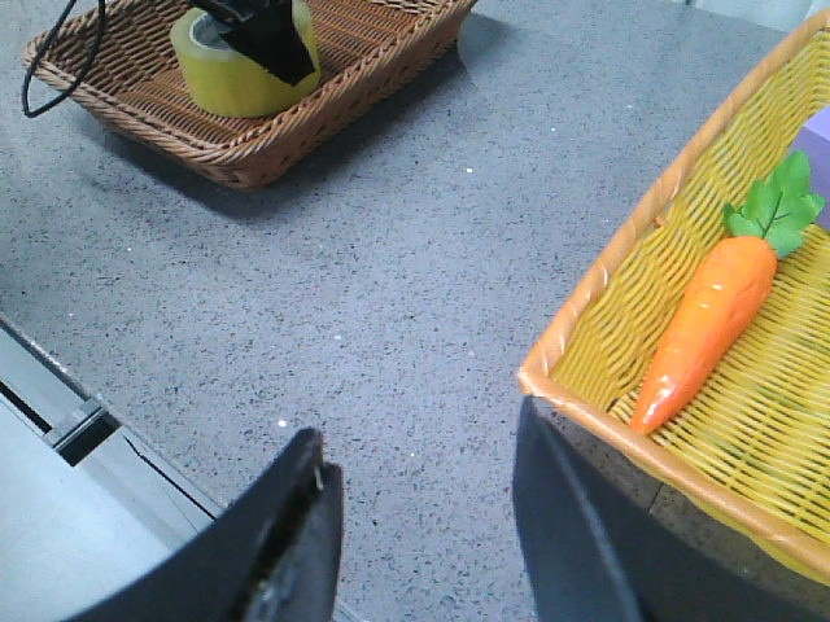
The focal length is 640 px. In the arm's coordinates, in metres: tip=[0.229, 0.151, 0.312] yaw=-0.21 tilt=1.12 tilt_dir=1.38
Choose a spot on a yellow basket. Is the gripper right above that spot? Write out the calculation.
Yellow basket: at (745, 452)
Spot straight below the gripper: below the picture
Offset right in the picture ≈ 0.153 m
Offset up in the picture ≈ 0.107 m
Picture right, in the arm's axes = (cos(yaw), sin(yaw)) = (cos(-0.21), sin(-0.21)) = (0.978, -0.208)
Picture up, in the arm's axes = (-sin(yaw), cos(yaw)) = (0.208, 0.978)
Move = offset right × picture right + offset up × picture up = 0.153 × (0.978, -0.208) + 0.107 × (0.208, 0.978) = (0.172, 0.073) m
Target = tip + move = (0.229, 0.151) + (0.172, 0.073) = (0.401, 0.224) m
Length of the move = √(0.172² + 0.073²) = 0.187 m
Lined up (within 0.02 m)? 0.187 ≥ 0.02, so no
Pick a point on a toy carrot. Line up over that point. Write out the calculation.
Toy carrot: at (728, 290)
Spot straight below the gripper: below the picture
Offset right in the picture ≈ 0.160 m
Offset up in the picture ≈ 0.182 m
Picture right, in the arm's axes = (cos(yaw), sin(yaw)) = (cos(-0.21), sin(-0.21)) = (0.978, -0.208)
Picture up, in the arm's axes = (-sin(yaw), cos(yaw)) = (0.208, 0.978)
Move = offset right × picture right + offset up × picture up = 0.160 × (0.978, -0.208) + 0.182 × (0.208, 0.978) = (0.194, 0.145) m
Target = tip + move = (0.229, 0.151) + (0.194, 0.145) = (0.423, 0.296) m
Length of the move = √(0.194² + 0.145²) = 0.242 m
Lined up already (within 0.02 m)? 0.242 ≥ 0.02, so no
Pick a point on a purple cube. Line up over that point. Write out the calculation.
Purple cube: at (813, 136)
Spot straight below the gripper: below the picture
Offset right in the picture ≈ 0.229 m
Offset up in the picture ≈ 0.273 m
Picture right, in the arm's axes = (cos(yaw), sin(yaw)) = (cos(-0.21), sin(-0.21)) = (0.978, -0.208)
Picture up, in the arm's axes = (-sin(yaw), cos(yaw)) = (0.208, 0.978)
Move = offset right × picture right + offset up × picture up = 0.229 × (0.978, -0.208) + 0.273 × (0.208, 0.978) = (0.281, 0.219) m
Target = tip + move = (0.229, 0.151) + (0.281, 0.219) = (0.510, 0.370) m
Length of the move = √(0.281² + 0.219²) = 0.356 m
Lined up already (within 0.02 m)? 0.356 ≥ 0.02, so no
